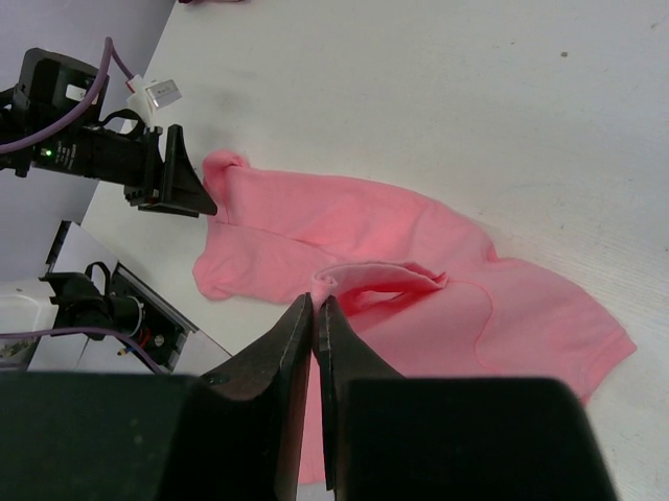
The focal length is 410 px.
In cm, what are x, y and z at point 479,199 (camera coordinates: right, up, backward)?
(15.3, 6.0, -43.2)

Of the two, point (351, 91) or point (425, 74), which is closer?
point (425, 74)

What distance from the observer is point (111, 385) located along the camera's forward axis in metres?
0.034

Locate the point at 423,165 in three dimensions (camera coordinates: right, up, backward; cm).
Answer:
(10.2, 10.5, -46.9)

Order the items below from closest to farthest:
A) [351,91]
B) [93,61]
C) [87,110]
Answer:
[87,110] < [351,91] < [93,61]

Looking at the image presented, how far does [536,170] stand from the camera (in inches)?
16.06

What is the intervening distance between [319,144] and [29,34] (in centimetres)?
54.3

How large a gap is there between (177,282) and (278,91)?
331mm

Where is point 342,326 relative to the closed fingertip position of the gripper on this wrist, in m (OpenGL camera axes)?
(0.008, -0.002, 0.038)

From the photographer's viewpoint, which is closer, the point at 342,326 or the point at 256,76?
the point at 342,326

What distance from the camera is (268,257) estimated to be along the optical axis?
0.537 m

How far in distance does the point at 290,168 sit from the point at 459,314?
1.013ft

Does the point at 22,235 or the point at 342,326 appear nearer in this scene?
the point at 342,326

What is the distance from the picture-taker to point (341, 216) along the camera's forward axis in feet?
1.653

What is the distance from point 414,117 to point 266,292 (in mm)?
287

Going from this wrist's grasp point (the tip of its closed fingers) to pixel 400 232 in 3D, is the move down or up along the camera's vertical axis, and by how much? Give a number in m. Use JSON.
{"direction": "up", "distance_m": 0.044}

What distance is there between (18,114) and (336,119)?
0.347m

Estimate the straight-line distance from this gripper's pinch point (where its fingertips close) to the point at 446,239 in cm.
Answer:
30.5

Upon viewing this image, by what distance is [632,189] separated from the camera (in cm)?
36.5

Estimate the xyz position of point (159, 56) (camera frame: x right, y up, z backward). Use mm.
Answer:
(-334, 381, -772)

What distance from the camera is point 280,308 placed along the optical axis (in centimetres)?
53.1

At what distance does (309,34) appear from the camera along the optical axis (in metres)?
0.590

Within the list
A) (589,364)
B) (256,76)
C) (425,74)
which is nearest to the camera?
(589,364)

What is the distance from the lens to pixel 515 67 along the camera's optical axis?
1.428ft

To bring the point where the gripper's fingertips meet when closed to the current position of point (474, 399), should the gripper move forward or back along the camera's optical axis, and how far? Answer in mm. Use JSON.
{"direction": "back", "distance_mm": 116}

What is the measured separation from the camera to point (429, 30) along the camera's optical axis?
49.5cm

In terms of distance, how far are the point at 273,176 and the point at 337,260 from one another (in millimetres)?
167
